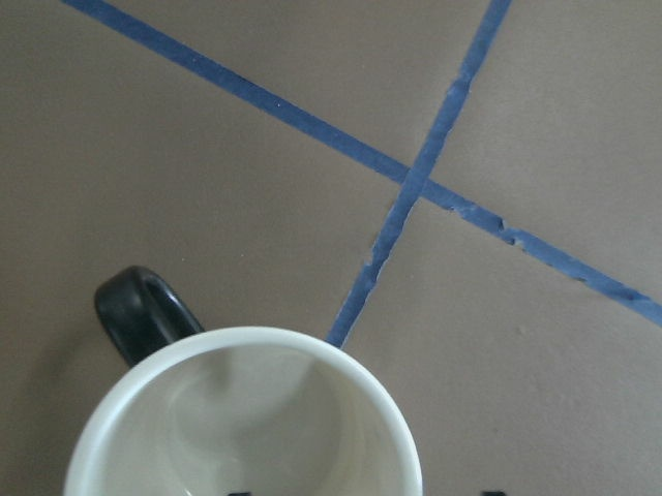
<question>Which one is closer up, the spot at (257, 316) or the spot at (633, 102)?</question>
<answer>The spot at (257, 316)</answer>
<question>Which one is closer up, the spot at (204, 337) or the spot at (53, 27)?</question>
<answer>The spot at (204, 337)</answer>
<question>If I'm looking through this camera, how far away is the spot at (152, 111)?</question>
<answer>8.9 inches</answer>
<question>Is the spot at (565, 83) more distant from the camera than 6 inches? Yes or no?</question>
<answer>Yes</answer>
<question>Could you tell me how far apart the spot at (152, 111) and the spot at (53, 27) really are?</question>
<answer>2.4 inches</answer>
<question>Report the depth value at the spot at (652, 368).</question>
<answer>9.6 inches</answer>
<question>From the spot at (633, 102), how far is the spot at (204, 337)?</question>
<answer>10.0 inches</answer>
